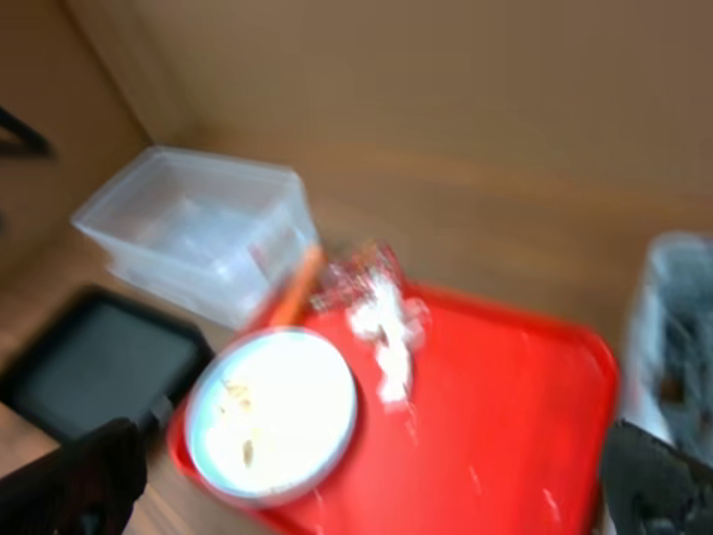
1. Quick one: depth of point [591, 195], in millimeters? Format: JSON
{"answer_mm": 623}
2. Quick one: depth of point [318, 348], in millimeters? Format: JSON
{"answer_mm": 550}
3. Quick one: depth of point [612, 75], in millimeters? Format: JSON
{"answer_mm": 526}
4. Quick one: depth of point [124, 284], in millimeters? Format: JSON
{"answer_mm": 745}
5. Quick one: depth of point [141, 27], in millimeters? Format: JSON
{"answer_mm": 896}
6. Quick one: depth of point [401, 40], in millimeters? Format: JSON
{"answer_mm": 636}
